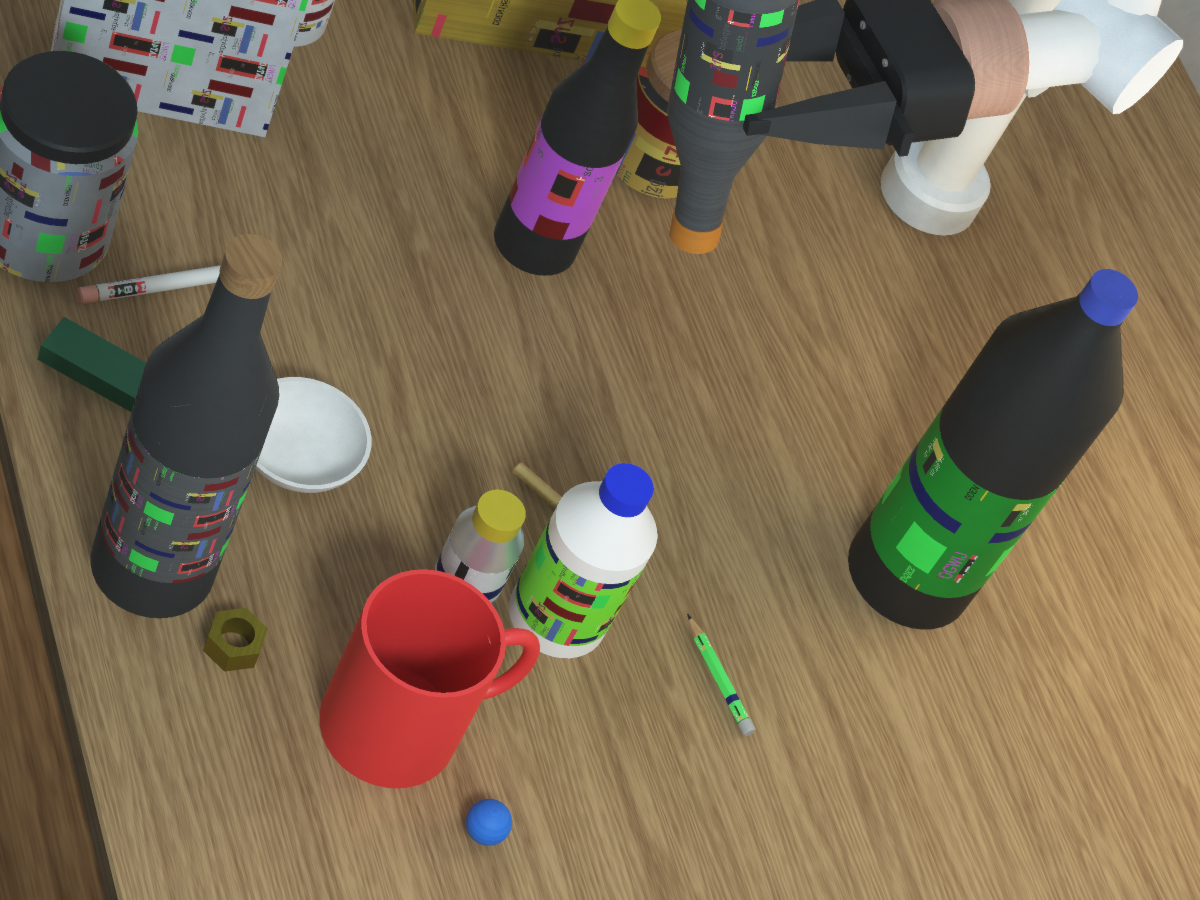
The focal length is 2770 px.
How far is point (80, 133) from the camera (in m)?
1.680
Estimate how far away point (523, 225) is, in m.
1.873
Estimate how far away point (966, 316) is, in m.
2.007
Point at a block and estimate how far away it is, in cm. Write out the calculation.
Location: (93, 362)
Edges: (83, 384), (107, 341)
Apparent span = sqrt((107 - 83)**2 + (384 - 341)**2) = 49 px
Actual span ~ 3.2 cm
Depth = focal length * actual span / apparent span = 2770 * 3.2 / 49 = 180.9 cm
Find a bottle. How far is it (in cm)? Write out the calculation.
Location: (586, 562)
Edges: (542, 533), (634, 583)
Apparent span = sqrt((634 - 542)**2 + (583 - 533)**2) = 105 px
Actual span ~ 6.3 cm
Depth = focal length * actual span / apparent span = 2770 * 6.3 / 105 = 166.2 cm
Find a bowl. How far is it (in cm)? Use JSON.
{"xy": [314, 438], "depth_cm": 176.2}
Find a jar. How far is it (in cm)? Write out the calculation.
Location: (62, 163)
Edges: (69, 51), (69, 279)
Apparent span = 279 - 51 = 228 px
Actual span ~ 14.8 cm
Depth = focal length * actual span / apparent span = 2770 * 14.8 / 228 = 179.8 cm
